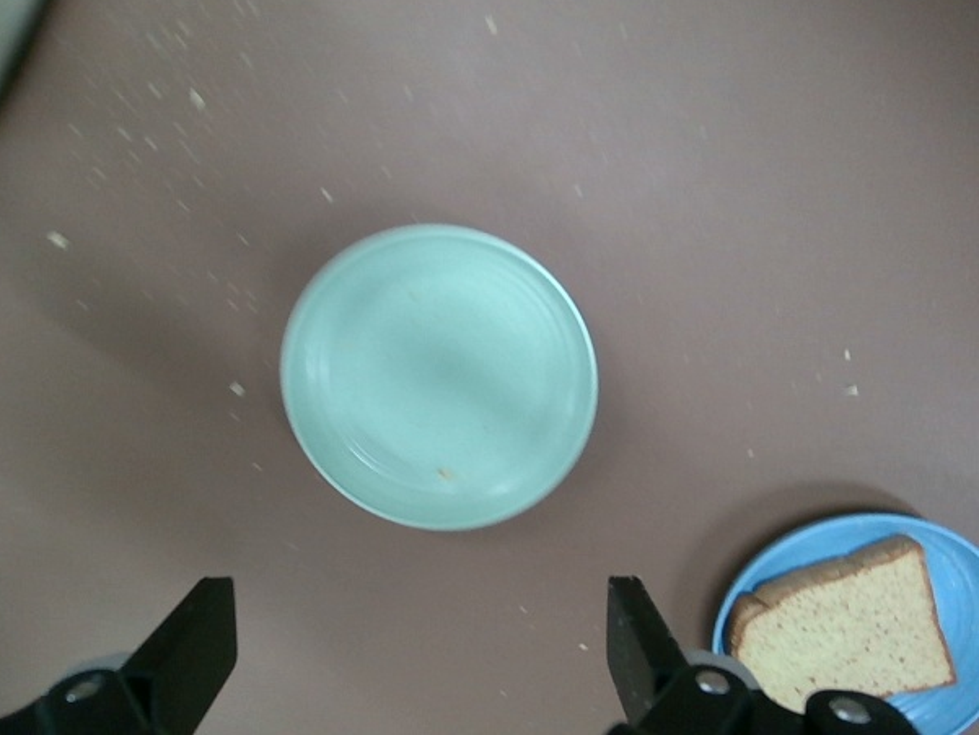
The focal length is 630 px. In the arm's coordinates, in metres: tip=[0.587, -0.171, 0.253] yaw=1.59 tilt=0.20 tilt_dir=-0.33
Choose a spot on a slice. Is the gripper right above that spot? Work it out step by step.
Slice: pixel (851, 621)
Where the gripper would land: (473, 339)
Gap right in the picture: about 0.254 m
Gap up in the picture: about -0.194 m
Picture right, in the arm's axes = (cos(yaw), sin(yaw)) = (cos(1.59), sin(1.59)) = (-0.019, 1.000)
Picture up, in the arm's axes = (-sin(yaw), cos(yaw)) = (-1.000, -0.019)
Move = gap right * picture right + gap up * picture up = 0.254 * (-0.019, 1.000) + (-0.194) * (-1.000, -0.019) = (0.189, 0.258) m
New position = tip + move = (0.587, -0.171) + (0.189, 0.258) = (0.776, 0.087) m
Distance to move = sqrt(0.189^2 + 0.258^2) = 0.320 m
Lined up (within 0.02 m)? 0.320 >= 0.02, so no
